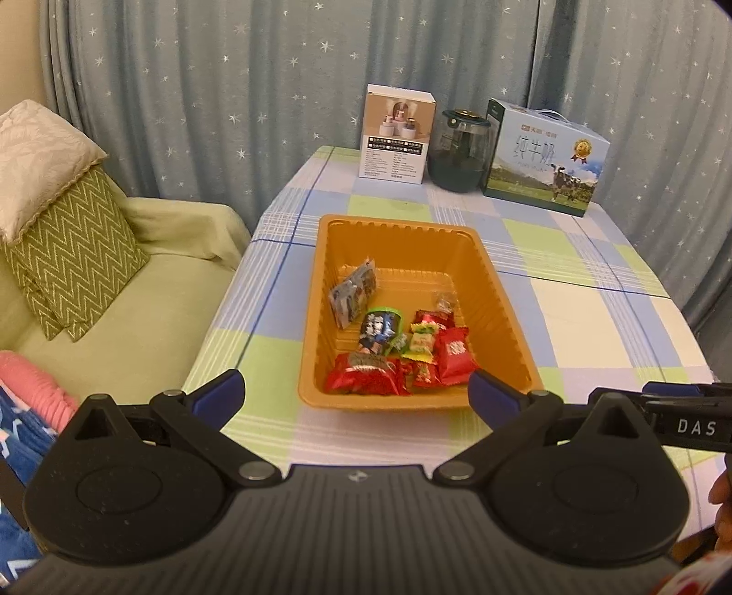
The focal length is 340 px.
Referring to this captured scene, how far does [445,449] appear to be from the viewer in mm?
290

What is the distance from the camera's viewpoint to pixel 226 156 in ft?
3.02

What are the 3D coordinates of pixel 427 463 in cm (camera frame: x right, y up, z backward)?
(6.4, -15.8, -27.8)

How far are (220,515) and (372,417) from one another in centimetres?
28.1

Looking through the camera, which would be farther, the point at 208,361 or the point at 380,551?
the point at 208,361

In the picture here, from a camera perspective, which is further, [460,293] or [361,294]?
[460,293]

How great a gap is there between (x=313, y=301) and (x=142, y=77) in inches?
38.43

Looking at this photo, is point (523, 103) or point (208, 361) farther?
point (523, 103)

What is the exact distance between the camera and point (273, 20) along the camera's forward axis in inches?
25.54

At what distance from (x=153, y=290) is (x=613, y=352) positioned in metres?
1.07

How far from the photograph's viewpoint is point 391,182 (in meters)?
0.69

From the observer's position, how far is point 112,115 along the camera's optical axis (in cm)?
81.3

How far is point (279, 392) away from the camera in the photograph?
32.1 cm

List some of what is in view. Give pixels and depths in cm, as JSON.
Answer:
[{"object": "starred curtain", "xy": [228, 92], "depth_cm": 77.0}]

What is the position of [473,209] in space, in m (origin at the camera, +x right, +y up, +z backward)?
(0.230, 0.159, -0.635)

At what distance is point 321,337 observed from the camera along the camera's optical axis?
31.0 cm

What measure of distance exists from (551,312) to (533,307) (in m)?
0.03

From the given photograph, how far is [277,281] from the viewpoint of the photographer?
17.26 inches
